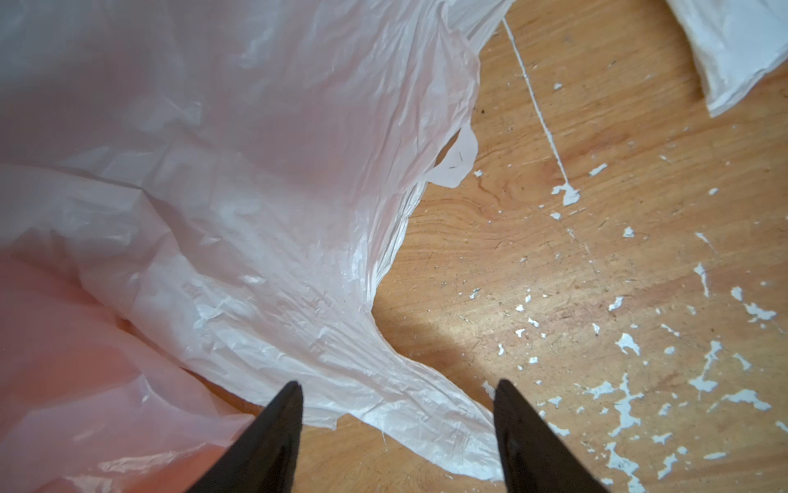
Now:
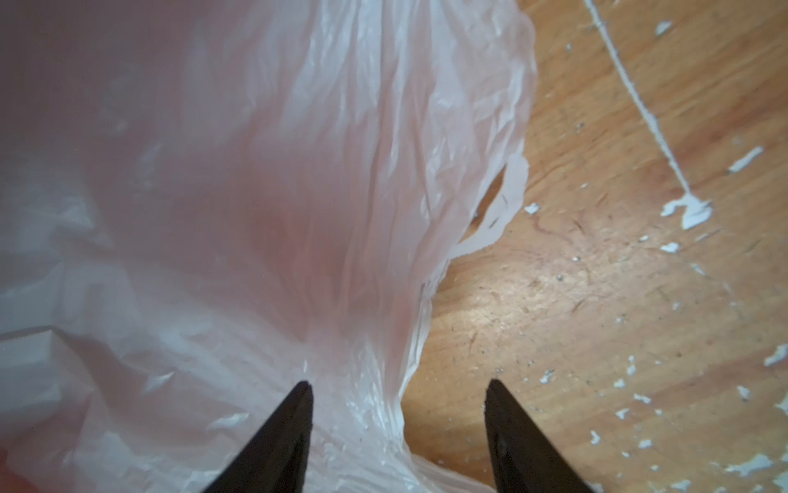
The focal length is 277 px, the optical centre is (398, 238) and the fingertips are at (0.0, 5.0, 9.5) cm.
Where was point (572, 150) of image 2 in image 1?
[505, 142]
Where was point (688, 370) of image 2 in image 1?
[562, 305]
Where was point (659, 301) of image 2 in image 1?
[547, 251]
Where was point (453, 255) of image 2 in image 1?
[427, 179]
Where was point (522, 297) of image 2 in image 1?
[465, 231]
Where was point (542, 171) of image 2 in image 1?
[486, 151]
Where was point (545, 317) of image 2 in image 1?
[477, 249]
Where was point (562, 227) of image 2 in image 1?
[494, 189]
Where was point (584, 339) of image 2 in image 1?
[500, 270]
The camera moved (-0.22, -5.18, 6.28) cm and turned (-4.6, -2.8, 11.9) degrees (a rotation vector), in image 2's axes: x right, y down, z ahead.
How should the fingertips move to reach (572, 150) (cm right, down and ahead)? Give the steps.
Match in image 1: (505, 142)
Lens distortion: small
Without the rotation = (505, 142) rotated by (4.6, 2.8, -11.9) degrees = (499, 91)
Disparity in x = 499 - 572 = -73 px
Pixels from centre = 499 - 398 = 101 px
Depth = (focal length · move right - pixels from centre · move ahead) / disparity = (277 · (-0.22) - 101 · 6.28) / (-73) = (-60.94 - 634.28) / (-73) = -695.22 / (-73) = 9.5 cm
Right of the camera ≈ 6.0 cm
Down from the camera ≈ -2.8 cm
From the fingertips = (right, down, depth) - fingertips = (6.0, -2.8, 9.5) - (0.0, 5.0, 9.5) = (6.0, -7.8, 0.0) cm
Is that point where the fingertips would close? no
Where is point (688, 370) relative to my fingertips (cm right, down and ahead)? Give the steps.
Match in image 1: (562, 305)
Lens distortion: small
Without the rotation = (562, 305) rotated by (4.6, 2.8, -11.9) degrees = (587, 247)
Disparity in y = 247 - 370 = -123 px
Pixels from centre = 247 - 238 = 9 px
Depth = (focal length · move down - pixels from centre · move ahead) / disparity = (277 · (-5.18) - 9 · 6.28) / (-123) = (-1434.86 - 56.52) / (-123) = -1491.38 / (-123) = 12.1 cm
Right of the camera ≈ 12.7 cm
Down from the camera ≈ 5.4 cm
From the fingertips = (right, down, depth) - fingertips = (12.7, 5.4, 12.1) - (0.0, 5.0, 9.5) = (12.7, 0.4, 2.6) cm
Is that point where the fingertips would close? no
